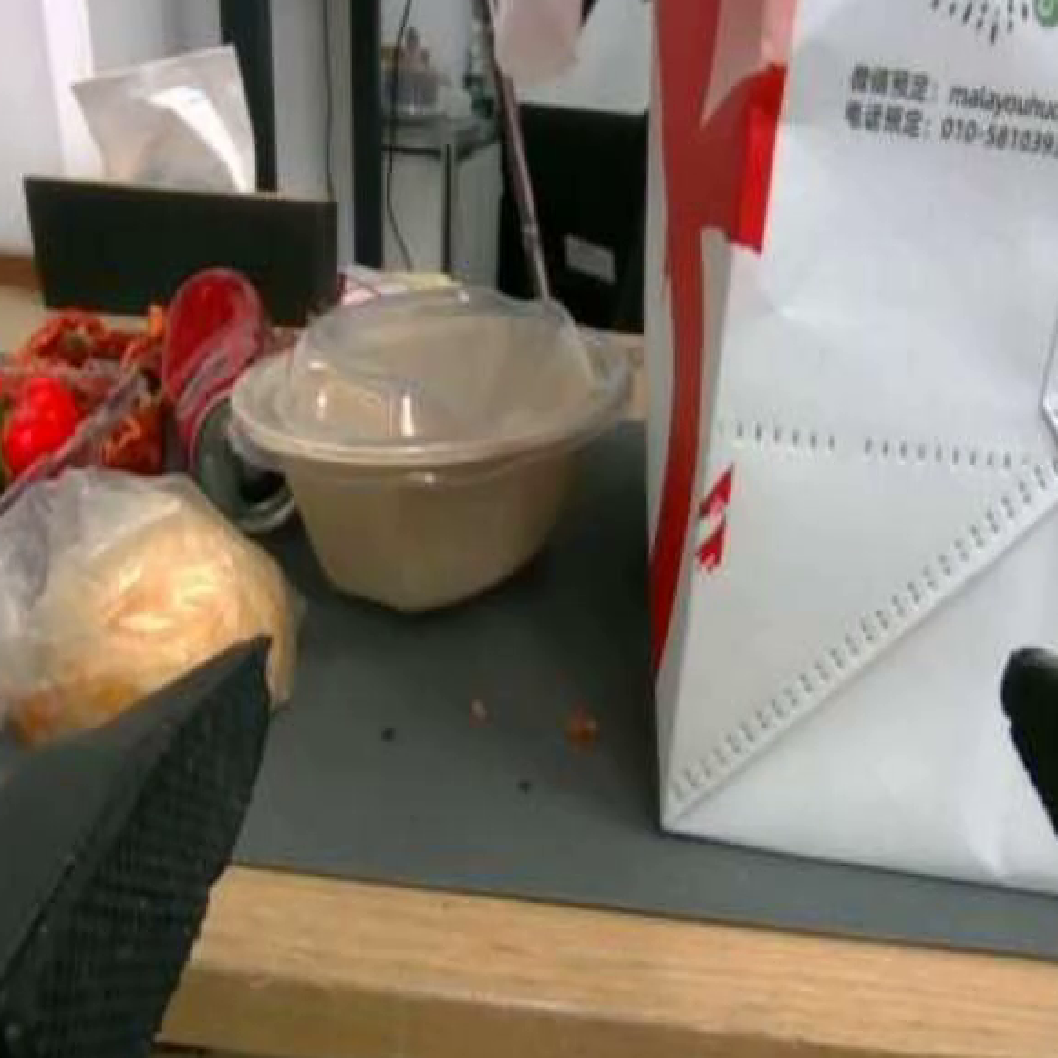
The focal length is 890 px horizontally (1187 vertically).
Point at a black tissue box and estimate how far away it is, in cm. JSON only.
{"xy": [183, 243], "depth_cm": 71.6}
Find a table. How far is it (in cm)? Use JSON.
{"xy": [703, 1027], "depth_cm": 22.7}
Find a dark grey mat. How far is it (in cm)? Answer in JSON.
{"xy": [467, 792], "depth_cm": 28.8}
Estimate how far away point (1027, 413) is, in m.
0.229
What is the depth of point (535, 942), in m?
0.243
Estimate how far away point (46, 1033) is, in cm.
7.4
